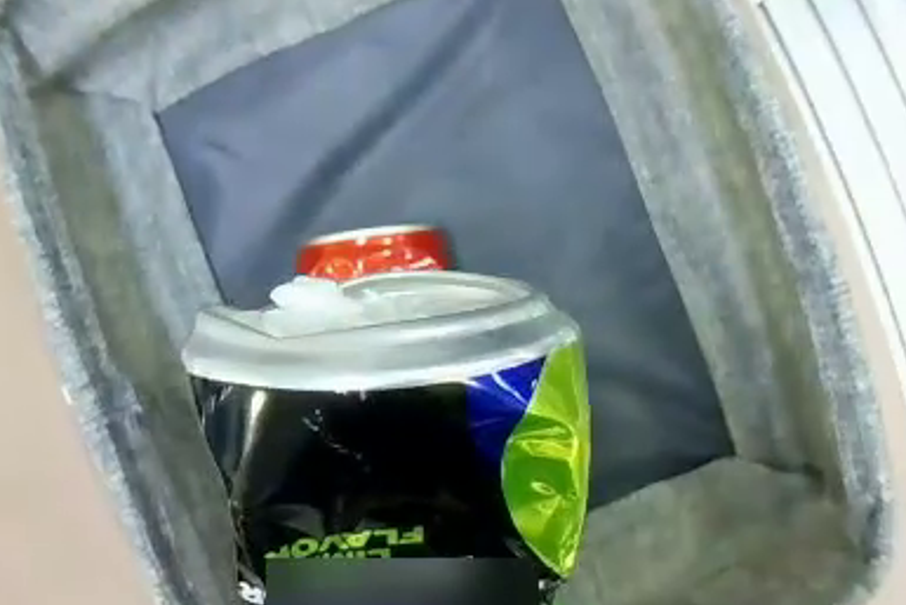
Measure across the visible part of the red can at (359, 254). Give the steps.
True span ≈ 5.1 cm
Endpoints: (296, 262), (448, 244)
Span in pixels = √((448 - 296)² + (262 - 244)²) = 153 px
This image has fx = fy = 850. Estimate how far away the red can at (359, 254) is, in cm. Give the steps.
Depth = focal length · true span / span in pixels = 850 · 5.1 / 153 = 28.3 cm
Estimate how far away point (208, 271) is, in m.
0.316
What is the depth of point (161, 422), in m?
0.286
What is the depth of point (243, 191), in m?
0.312
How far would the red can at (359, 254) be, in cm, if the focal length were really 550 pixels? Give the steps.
Depth = focal length · true span / span in pixels = 550 · 5.1 / 153 = 18.3 cm
